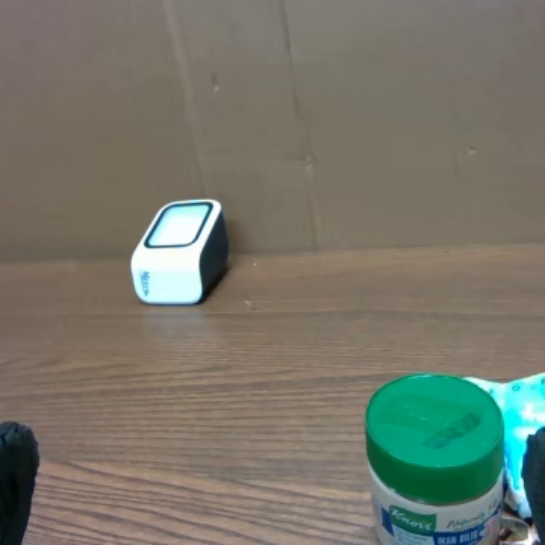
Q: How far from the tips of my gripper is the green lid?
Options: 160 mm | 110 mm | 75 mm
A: 160 mm
